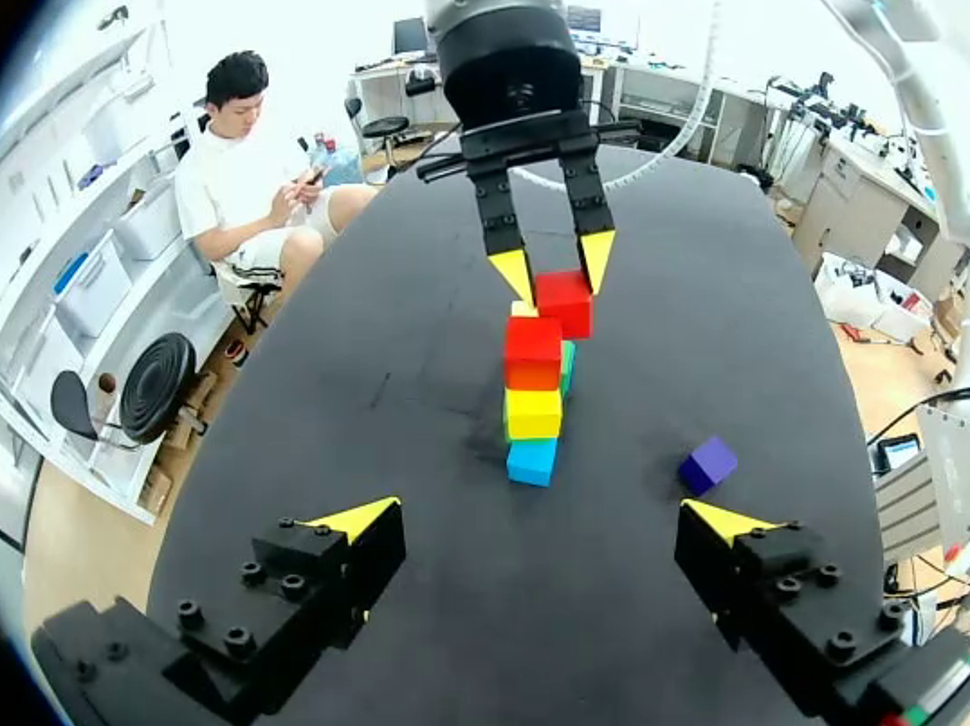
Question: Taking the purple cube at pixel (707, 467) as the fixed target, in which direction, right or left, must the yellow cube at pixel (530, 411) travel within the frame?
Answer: Right

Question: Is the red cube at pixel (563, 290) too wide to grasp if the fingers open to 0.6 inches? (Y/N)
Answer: Y

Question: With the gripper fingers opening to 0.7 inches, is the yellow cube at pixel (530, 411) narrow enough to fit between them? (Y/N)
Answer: N

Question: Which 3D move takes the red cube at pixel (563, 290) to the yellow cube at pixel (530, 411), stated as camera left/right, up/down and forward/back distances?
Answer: 0.7 inches to the left; 2.7 inches down; 0.2 inches back

